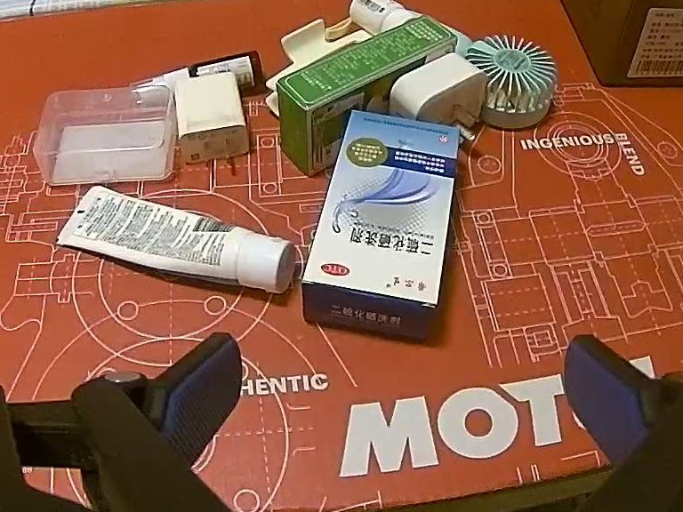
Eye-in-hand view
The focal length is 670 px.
> Treating the picture as a map oriented with south at the top, which is further south: the white tube or the white plug adapter?
the white plug adapter
> Does hugging the right side of the frame give more or less clearance from the white tube than hugging the left side?
more
> To get the teal mini fan sliding toward the white tube, which side of it do I hit, right or left, camera view?
right
> If a hand at the photo's centre retreats from the teal mini fan, does it go left or right?
left
> Scrolling through this picture from its upper end, which of the white tube or the white plug adapter do you come across first?
the white plug adapter
